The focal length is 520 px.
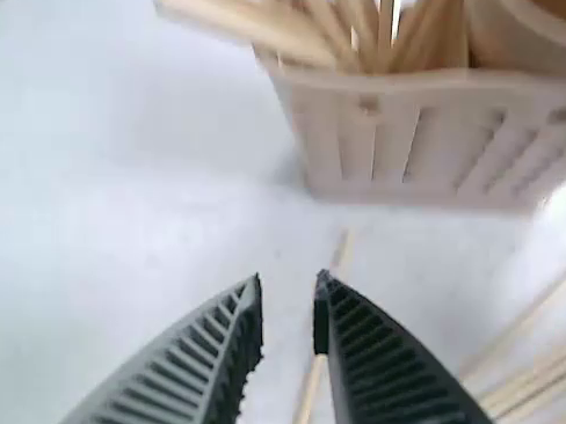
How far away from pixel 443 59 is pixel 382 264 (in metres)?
0.13

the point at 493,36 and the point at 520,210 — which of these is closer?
the point at 493,36

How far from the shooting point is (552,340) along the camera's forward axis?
0.27 m

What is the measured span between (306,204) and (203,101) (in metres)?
0.10

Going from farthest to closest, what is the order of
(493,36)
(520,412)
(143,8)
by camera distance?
(143,8) → (520,412) → (493,36)

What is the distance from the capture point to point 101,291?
31.7 cm

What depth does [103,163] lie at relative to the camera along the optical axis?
33.7cm

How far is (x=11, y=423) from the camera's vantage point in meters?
0.31

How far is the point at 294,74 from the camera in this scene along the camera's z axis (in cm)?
19.2

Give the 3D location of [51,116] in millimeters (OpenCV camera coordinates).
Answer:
(-154, -64, 351)

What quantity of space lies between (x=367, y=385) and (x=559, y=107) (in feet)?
0.44

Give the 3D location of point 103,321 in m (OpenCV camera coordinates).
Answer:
(-0.105, 0.064, 0.313)

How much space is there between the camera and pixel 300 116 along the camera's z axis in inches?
8.70

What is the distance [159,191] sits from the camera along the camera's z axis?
327 millimetres

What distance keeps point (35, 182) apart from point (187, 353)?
0.28 m

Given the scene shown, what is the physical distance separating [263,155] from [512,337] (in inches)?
6.77

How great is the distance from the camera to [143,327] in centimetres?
30.9

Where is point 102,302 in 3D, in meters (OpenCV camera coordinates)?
(-0.107, 0.054, 0.316)

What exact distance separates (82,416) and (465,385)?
0.776 ft

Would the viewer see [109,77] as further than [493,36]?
Yes

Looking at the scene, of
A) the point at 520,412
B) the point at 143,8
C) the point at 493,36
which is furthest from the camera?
the point at 143,8

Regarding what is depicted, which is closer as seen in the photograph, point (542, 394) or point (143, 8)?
point (542, 394)

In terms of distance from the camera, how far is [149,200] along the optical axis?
326mm
